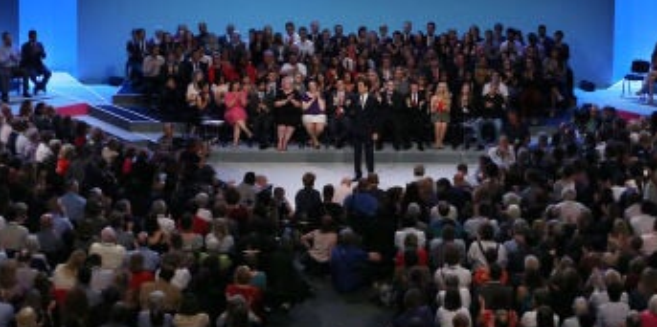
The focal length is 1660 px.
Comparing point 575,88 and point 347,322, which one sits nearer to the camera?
point 347,322

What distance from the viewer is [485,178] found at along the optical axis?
51.1 feet

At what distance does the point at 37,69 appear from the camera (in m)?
22.1

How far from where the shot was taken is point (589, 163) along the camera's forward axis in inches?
606

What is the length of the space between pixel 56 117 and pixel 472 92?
18.5 ft

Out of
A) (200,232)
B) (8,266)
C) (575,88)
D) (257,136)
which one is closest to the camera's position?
(8,266)

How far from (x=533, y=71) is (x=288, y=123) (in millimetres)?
3317

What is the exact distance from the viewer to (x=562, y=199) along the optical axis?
14.3 metres

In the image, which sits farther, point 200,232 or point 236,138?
point 236,138

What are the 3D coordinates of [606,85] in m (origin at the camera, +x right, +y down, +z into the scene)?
(4.07, -1.15, 24.31)

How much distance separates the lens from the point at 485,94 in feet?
67.1

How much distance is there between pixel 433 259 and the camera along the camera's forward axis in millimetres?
12600

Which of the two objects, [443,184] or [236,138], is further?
[236,138]

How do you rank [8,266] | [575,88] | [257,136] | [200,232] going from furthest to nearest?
[575,88] > [257,136] > [200,232] > [8,266]

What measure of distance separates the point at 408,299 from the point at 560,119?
10.9 metres

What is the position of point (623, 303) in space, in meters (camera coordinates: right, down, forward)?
(1.94, 0.92, 10.94)

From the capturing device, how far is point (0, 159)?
51.6ft

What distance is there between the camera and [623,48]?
947 inches

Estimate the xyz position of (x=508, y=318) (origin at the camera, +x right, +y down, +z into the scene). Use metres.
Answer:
(1.14, 0.98, 10.54)

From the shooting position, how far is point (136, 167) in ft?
50.5

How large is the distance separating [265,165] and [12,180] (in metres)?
5.81

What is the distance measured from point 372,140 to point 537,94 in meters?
2.81

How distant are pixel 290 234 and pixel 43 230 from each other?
2.15m
